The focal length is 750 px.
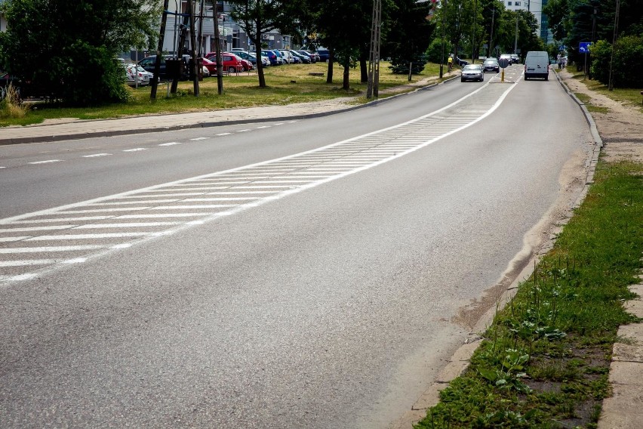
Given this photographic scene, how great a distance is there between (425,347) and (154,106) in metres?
27.1

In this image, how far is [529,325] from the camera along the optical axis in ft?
17.5

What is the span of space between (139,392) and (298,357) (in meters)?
1.13

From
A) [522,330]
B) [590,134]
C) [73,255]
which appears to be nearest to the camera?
[522,330]

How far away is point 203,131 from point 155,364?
63.3 ft

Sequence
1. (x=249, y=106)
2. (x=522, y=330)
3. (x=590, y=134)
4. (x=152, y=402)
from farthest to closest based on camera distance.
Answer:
1. (x=249, y=106)
2. (x=590, y=134)
3. (x=522, y=330)
4. (x=152, y=402)

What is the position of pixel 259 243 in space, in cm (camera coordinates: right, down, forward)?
(-68, 32, 834)

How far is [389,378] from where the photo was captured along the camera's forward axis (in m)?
4.91

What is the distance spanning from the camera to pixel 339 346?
5.38 meters

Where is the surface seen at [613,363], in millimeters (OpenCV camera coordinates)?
(1808, 922, 4637)

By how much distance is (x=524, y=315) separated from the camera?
5.61m

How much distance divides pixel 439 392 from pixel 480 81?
6876 centimetres

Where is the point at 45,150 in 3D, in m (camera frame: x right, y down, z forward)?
(-6.47, -1.49, 17.58)

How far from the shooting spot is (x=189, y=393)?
451 cm

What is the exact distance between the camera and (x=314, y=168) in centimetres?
1466

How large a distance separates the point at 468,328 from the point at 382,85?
5353 cm

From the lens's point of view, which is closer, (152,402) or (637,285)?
(152,402)

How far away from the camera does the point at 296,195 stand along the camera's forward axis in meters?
11.6

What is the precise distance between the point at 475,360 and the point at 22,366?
291 cm

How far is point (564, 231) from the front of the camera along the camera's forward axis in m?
8.65

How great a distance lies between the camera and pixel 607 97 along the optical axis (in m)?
44.8

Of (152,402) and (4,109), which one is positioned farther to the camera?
(4,109)

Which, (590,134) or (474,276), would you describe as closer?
(474,276)
